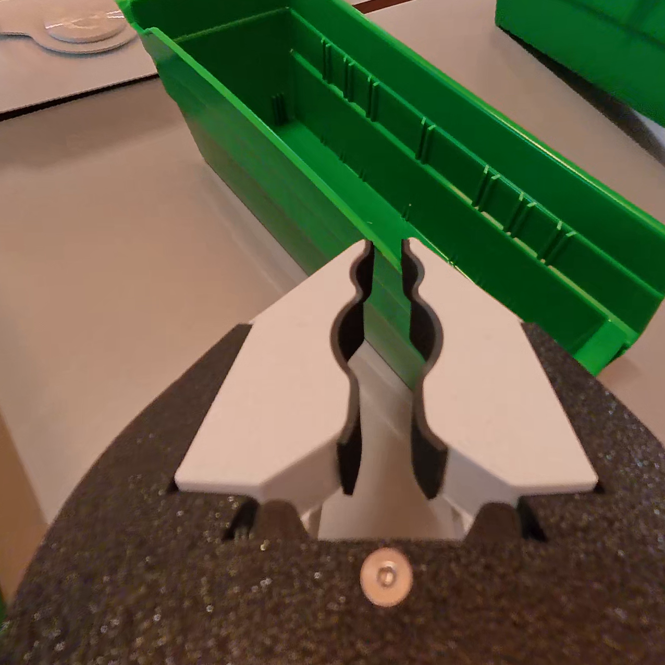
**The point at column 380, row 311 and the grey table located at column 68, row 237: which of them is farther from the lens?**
the grey table located at column 68, row 237

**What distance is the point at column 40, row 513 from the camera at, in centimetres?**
21.3 cm

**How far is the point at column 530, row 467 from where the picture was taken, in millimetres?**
65 mm

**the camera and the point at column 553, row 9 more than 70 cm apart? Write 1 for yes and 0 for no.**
0

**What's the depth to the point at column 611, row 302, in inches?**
7.2 in

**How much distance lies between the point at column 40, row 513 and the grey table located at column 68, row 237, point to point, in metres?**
0.156 m

